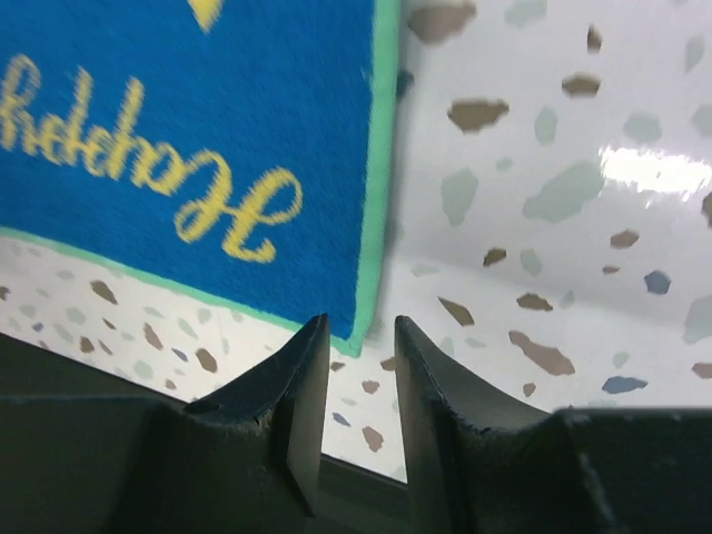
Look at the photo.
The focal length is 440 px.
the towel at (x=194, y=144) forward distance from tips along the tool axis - 0.075 m
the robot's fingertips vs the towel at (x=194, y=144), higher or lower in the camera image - lower
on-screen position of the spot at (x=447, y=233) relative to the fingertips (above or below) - above
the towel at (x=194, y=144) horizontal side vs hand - left
